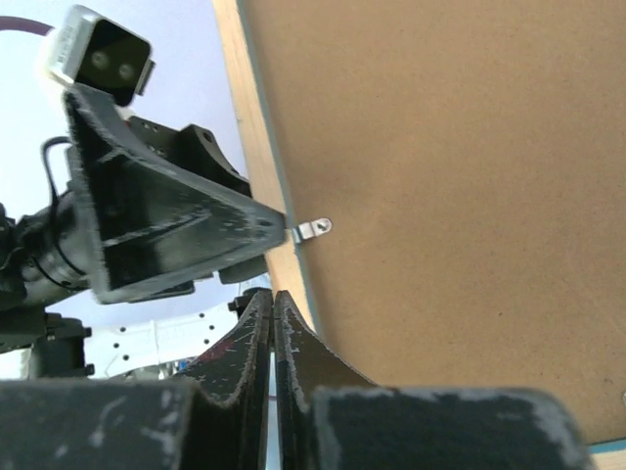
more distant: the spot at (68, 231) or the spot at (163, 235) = the spot at (68, 231)
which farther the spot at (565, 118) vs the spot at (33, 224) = the spot at (33, 224)
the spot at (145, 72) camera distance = 252 millimetres
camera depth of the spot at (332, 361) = 86 millimetres
